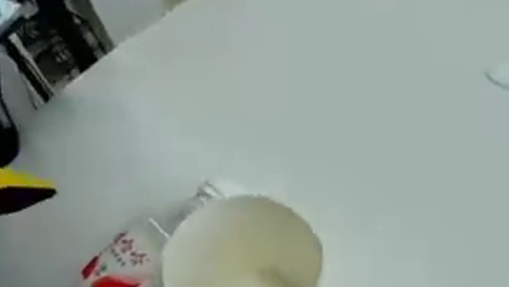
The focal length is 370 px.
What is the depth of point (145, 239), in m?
0.21
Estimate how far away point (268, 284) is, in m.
0.22
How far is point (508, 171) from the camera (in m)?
0.23
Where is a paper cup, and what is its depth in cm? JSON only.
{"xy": [242, 260], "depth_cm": 20.8}
